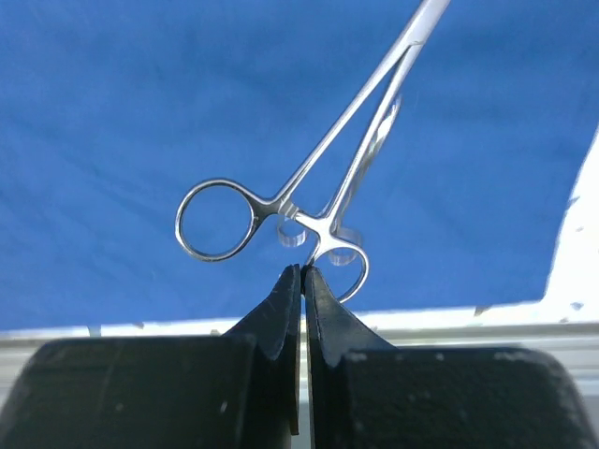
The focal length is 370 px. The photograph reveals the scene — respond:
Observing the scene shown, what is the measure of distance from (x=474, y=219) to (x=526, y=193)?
0.038 m

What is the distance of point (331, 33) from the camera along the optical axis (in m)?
0.196

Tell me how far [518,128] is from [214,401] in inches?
9.94

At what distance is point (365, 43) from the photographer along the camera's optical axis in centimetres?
19.9

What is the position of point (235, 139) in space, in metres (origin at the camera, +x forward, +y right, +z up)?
(0.232, -0.045, 0.057)

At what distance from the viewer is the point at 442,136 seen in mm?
230

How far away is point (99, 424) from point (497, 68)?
0.241m

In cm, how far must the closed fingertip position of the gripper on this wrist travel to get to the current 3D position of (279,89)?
11.9

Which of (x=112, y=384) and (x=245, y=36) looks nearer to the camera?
(x=112, y=384)

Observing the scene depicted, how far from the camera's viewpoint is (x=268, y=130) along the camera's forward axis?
22.8cm

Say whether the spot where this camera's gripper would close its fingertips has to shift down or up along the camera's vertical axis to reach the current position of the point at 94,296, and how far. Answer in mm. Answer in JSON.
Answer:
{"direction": "down", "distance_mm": 38}

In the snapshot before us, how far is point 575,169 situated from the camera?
241mm

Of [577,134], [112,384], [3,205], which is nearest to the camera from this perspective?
[112,384]

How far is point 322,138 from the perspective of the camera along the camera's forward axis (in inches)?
9.06

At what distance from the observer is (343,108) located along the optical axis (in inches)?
8.67

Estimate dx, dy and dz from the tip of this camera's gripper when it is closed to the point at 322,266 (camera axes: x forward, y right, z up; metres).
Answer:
(0.141, 0.014, -0.010)

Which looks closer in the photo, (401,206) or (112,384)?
(112,384)

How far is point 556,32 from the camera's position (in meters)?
0.195

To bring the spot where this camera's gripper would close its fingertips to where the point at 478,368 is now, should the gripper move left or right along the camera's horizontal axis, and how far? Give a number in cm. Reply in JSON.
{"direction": "right", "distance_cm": 1.6}

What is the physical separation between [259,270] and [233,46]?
16.2 centimetres

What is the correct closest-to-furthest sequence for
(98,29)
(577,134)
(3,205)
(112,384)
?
(112,384), (98,29), (577,134), (3,205)

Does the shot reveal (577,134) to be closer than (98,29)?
No

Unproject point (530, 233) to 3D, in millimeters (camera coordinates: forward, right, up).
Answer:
(269, 165, -2)

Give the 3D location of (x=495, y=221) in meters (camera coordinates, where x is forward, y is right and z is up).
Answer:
(0.265, 0.136, 0.007)

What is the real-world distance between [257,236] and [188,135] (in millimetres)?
86

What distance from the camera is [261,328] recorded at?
0.084 metres

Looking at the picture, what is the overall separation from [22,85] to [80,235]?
10.8 cm
